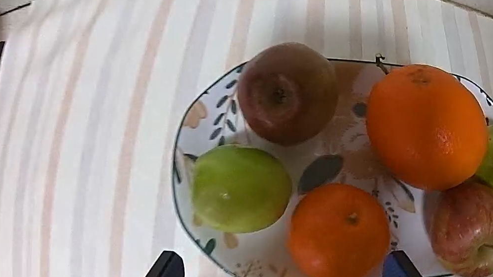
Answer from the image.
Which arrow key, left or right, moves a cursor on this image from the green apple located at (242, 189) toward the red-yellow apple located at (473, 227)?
Right
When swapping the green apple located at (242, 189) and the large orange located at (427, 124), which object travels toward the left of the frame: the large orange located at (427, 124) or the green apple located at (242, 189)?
The large orange
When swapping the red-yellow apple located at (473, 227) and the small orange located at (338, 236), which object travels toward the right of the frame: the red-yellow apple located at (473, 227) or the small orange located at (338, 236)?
The small orange
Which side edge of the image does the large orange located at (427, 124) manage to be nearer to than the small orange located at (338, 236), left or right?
Right
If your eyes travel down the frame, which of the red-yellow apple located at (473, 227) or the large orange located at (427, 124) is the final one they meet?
The red-yellow apple
